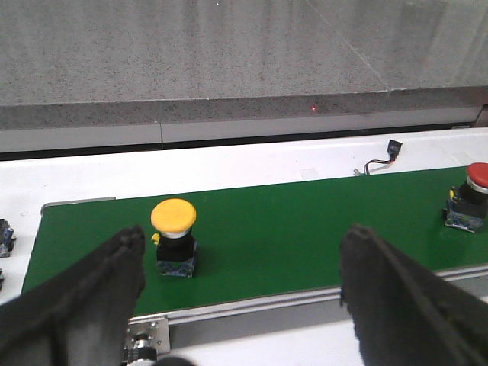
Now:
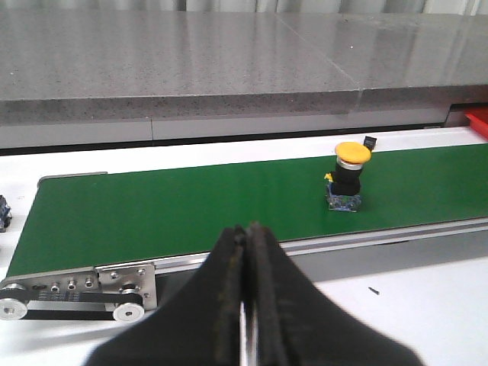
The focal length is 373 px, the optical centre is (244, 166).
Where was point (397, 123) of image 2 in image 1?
[424, 122]
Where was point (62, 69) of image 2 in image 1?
[63, 62]
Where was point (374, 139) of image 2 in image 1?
[399, 144]
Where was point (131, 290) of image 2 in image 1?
[144, 342]
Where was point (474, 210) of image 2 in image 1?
out of view
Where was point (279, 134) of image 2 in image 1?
[297, 135]
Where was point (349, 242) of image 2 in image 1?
hidden
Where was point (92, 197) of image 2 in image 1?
[99, 231]
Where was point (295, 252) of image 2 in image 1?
[318, 301]
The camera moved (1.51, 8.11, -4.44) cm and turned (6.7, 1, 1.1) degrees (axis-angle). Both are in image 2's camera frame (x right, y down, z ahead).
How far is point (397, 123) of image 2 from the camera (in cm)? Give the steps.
Same point in image 1: (424, 122)
Lens distortion: small
Corrected for the turn = (424, 122) rotated by (-6.7, -1, -1.1) degrees = (414, 163)
Shift in y = 163 - 123 = 40 px
Pixels from centre = 163 - 166 = -3 px
Depth = (focal length * move down - pixels from centre * move ahead) / shift = (373 * 8.11 - (-3) * (-4.44)) / 40 = (3025.03 - 13.32) / 40 = 3011.71 / 40 = 75.3 cm
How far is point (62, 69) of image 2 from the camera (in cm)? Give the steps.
Same point in image 1: (63, 62)
Lens distortion: small
Corrected for the turn = (63, 62) rotated by (-6.7, -1, -1.1) degrees = (58, 111)
Shift in y = 111 - 69 = 42 px
Pixels from centre = 111 - 166 = -55 px
Depth = (focal length * move down - pixels from centre * move ahead) / shift = (373 * 8.11 - (-55) * (-4.44)) / 42 = (3025.03 - 244.2) / 42 = 2780.83 / 42 = 66.2 cm
